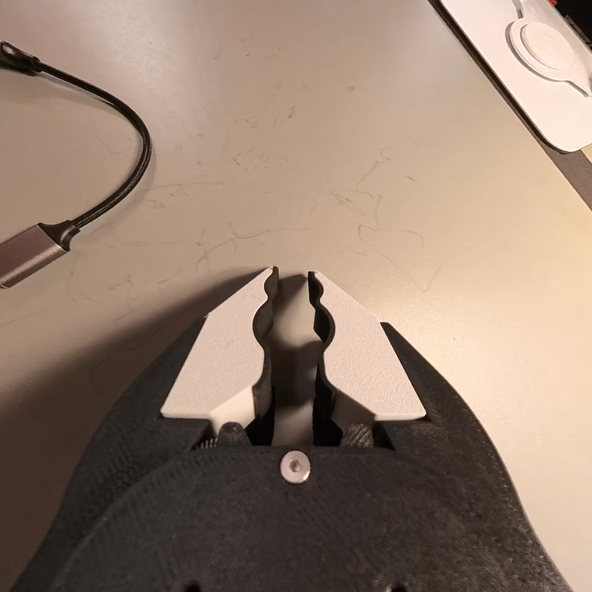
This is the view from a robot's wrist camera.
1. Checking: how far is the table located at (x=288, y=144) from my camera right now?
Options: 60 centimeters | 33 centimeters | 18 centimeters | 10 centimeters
18 centimeters
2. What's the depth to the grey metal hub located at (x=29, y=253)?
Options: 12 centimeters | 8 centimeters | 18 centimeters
12 centimeters
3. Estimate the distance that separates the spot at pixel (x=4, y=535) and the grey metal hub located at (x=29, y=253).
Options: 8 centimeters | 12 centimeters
12 centimeters
